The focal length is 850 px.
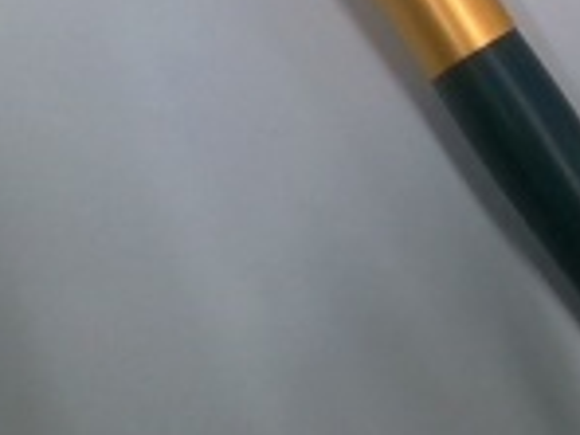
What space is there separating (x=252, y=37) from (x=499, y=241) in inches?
2.18

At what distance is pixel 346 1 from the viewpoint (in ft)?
0.493

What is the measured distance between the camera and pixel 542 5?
15.2 centimetres

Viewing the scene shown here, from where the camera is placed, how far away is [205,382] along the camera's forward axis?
14.4cm

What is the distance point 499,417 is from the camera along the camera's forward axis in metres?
0.145

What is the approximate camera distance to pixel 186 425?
0.469ft

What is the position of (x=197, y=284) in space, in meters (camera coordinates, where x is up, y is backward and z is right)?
(-0.011, -0.145, -0.016)

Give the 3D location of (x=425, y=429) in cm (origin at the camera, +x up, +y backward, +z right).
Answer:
(-3.4, -14.4, 2.2)

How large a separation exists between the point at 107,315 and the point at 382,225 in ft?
0.160

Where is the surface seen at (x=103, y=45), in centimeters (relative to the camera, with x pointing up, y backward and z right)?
(3.1, -14.8, -3.3)

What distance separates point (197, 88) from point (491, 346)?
0.066 metres

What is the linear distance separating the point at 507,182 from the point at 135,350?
0.221 ft

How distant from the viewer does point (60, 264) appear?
0.474 ft

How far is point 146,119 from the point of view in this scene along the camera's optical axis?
14.7 cm

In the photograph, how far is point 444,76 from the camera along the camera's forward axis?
0.138 m

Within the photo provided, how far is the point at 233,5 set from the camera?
5.89 inches

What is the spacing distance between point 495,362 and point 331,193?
39mm

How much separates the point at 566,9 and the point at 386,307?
0.205ft
